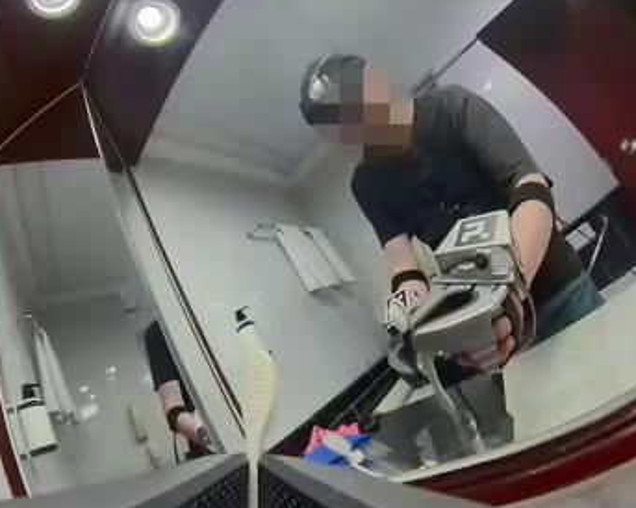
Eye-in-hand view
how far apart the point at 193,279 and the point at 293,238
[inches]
24.7 inches
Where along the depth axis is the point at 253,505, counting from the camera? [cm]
7.8 centimeters
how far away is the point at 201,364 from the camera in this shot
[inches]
24.7 inches
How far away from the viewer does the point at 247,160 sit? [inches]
63.3 inches
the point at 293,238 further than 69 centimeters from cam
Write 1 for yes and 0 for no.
1
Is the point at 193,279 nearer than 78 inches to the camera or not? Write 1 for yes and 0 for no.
1
